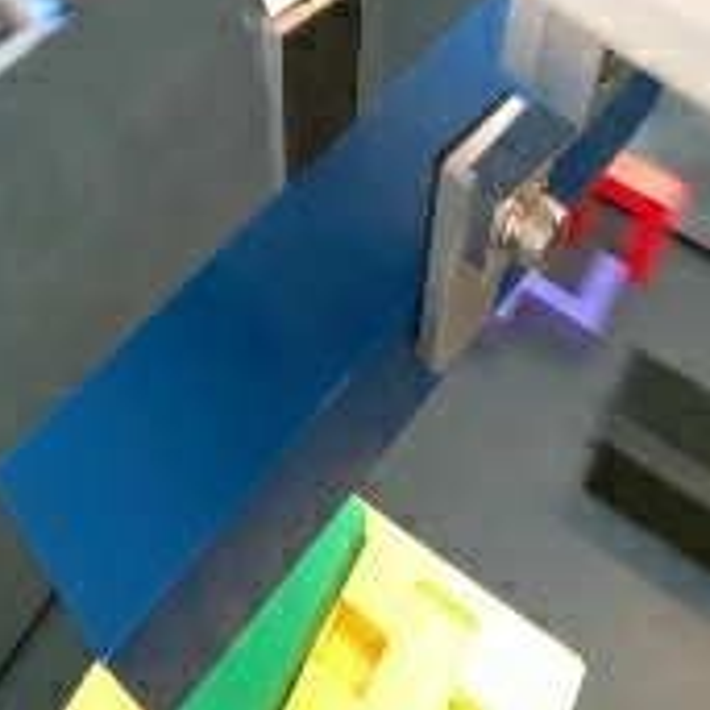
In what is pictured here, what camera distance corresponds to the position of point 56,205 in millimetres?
427

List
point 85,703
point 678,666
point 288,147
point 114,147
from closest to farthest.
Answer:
point 288,147, point 85,703, point 678,666, point 114,147

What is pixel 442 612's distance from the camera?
378 millimetres

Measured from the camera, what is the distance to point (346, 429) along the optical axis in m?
0.153

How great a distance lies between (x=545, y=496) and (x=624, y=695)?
4.35 inches

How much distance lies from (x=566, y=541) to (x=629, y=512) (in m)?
0.049

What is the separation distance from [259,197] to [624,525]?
1.111 feet

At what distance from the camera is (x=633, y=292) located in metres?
0.566

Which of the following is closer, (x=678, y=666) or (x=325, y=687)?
(x=325, y=687)

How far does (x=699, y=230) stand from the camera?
58.9 centimetres

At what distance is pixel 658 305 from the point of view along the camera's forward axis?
56.0cm

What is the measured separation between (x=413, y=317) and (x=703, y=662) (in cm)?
37.0

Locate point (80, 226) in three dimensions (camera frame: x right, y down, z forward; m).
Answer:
(-0.186, -0.065, 0.438)

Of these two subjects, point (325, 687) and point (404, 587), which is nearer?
point (325, 687)

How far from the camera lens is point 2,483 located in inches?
4.90

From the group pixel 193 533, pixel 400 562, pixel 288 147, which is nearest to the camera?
pixel 193 533

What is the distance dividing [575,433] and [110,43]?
40.0 centimetres

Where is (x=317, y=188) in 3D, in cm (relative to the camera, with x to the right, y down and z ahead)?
(-0.9, -3.1, 16.4)

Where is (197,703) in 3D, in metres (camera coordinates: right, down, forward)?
(-0.078, 0.130, 0.314)

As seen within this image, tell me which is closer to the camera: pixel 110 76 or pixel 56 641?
pixel 56 641

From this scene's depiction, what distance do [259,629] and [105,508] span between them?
227mm

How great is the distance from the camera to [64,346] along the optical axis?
1.399 feet

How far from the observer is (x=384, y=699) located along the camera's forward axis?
0.351 meters
